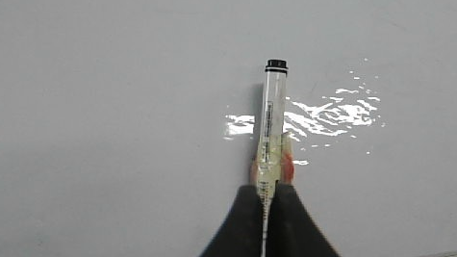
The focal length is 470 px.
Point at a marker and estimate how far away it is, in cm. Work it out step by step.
Location: (272, 106)
Edge pixels: (256, 160), (280, 161)
Apparent size = sqrt((280 - 256)^2 + (161 - 160)^2) = 24 px
True size: about 1.6 cm
Distance from the camera = focal length * true size / apparent size = 470 * 1.6 / 24 = 31.3 cm
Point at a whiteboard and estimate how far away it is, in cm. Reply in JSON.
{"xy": [129, 3], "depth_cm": 33.3}
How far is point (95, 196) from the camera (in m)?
0.32
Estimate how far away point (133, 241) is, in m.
0.32
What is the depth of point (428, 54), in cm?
35.7
